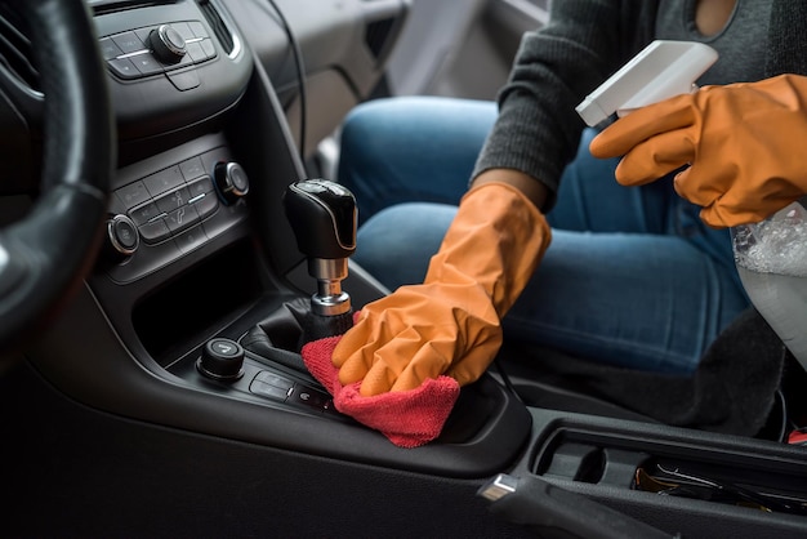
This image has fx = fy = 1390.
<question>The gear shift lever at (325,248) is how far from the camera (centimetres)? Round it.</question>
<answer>About 124 centimetres</answer>
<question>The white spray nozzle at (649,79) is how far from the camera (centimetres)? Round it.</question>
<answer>About 121 centimetres</answer>
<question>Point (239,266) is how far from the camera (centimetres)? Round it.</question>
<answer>About 142 centimetres</answer>
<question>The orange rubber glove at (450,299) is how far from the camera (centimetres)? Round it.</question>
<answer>About 131 centimetres</answer>
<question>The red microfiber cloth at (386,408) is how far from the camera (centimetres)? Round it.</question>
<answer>About 118 centimetres</answer>
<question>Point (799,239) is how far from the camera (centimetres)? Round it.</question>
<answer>About 125 centimetres</answer>
